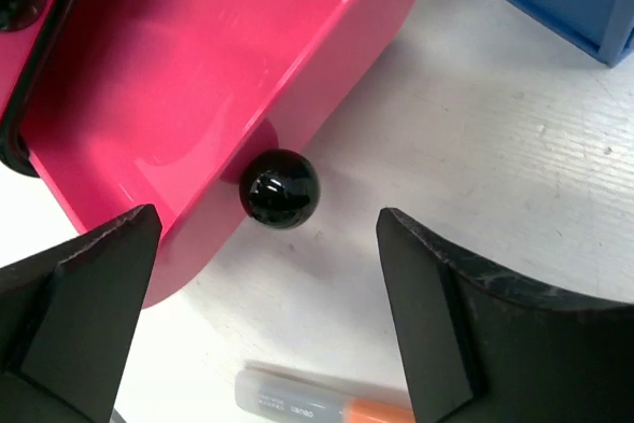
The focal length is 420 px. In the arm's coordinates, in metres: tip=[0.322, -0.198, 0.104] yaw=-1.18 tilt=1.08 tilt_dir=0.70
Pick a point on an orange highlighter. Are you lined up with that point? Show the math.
Orange highlighter: at (322, 402)
Going straight down, the gripper lands at: (273, 216)
Error right in the picture: about -0.021 m (measured parallel to the ground, though from here the point appears right of the landing spot)
Error up in the picture: about -0.099 m
Picture right, in the arm's axes = (cos(yaw), sin(yaw)) = (cos(-1.18), sin(-1.18)) = (0.381, -0.925)
Picture up, in the arm's axes = (-sin(yaw), cos(yaw)) = (0.925, 0.381)
Move = error right * picture right + error up * picture up = -0.021 * (0.381, -0.925) + (-0.099) * (0.925, 0.381) = (-0.100, -0.018) m
Goal = tip + move = (0.322, -0.198) + (-0.100, -0.018) = (0.222, -0.216) m
Distance to move = sqrt((-0.100)^2 + (-0.018)^2) = 0.102 m
Lined up (within 0.02 m)? 0.102 >= 0.02, so no
